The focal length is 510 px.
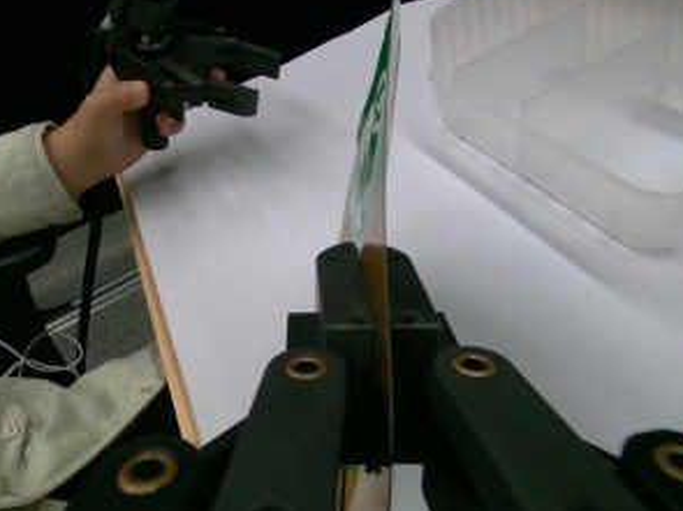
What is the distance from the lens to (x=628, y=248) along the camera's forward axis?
0.309m

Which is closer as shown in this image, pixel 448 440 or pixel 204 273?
pixel 448 440

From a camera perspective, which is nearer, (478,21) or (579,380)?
(579,380)

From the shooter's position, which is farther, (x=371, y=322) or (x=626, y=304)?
(x=626, y=304)

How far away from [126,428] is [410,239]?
0.238 meters

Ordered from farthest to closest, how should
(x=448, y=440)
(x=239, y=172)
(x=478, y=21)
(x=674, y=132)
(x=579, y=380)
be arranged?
(x=239, y=172)
(x=478, y=21)
(x=674, y=132)
(x=579, y=380)
(x=448, y=440)

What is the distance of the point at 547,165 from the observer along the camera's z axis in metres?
0.330

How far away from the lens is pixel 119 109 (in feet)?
1.295

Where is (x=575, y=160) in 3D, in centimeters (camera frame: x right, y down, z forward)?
(13.7, -5.6, 30.1)

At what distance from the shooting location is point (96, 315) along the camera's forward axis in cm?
139.2

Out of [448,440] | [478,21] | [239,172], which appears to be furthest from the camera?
[239,172]

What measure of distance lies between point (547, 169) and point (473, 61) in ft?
0.335

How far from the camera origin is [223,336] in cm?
34.2

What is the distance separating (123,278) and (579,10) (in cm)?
138.1

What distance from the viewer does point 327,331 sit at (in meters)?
0.078

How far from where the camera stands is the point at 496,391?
2.54 inches

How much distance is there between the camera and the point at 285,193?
432 millimetres

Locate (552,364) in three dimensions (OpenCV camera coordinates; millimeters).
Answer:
(111, 58, 274)

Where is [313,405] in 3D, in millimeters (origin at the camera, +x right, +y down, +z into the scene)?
(-3, 18, 62)

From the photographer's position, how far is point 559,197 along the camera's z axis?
0.340 m

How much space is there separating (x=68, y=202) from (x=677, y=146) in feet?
1.598

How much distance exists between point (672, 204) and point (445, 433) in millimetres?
249

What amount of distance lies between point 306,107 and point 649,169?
1.029 feet
